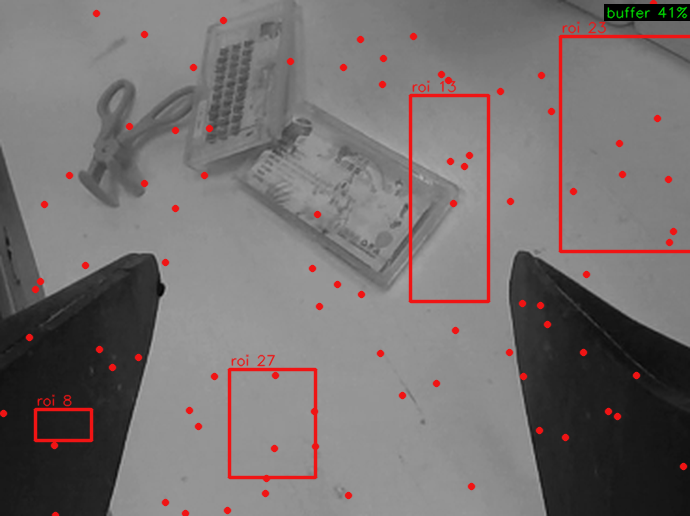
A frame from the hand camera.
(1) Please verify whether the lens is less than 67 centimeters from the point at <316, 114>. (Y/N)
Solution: Y.
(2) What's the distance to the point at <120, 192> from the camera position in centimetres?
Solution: 45.9
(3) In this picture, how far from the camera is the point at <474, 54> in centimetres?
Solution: 40.7
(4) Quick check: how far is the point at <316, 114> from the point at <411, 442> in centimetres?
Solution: 18.9
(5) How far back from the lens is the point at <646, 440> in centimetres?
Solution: 8.1
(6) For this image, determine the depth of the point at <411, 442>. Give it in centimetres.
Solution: 33.4
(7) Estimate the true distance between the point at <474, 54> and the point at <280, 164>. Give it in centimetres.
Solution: 12.7
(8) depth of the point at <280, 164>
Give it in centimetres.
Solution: 40.6
